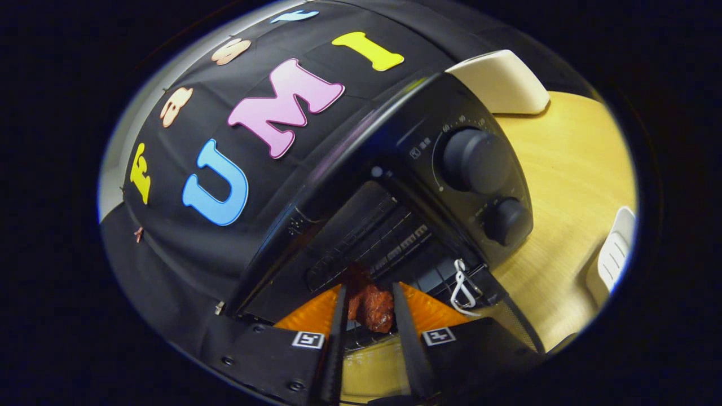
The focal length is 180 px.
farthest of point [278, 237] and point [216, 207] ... point [216, 207]
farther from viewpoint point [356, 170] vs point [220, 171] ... point [220, 171]
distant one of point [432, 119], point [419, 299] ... point [419, 299]
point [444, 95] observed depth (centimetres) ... 6.2
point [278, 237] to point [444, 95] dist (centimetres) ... 11.3
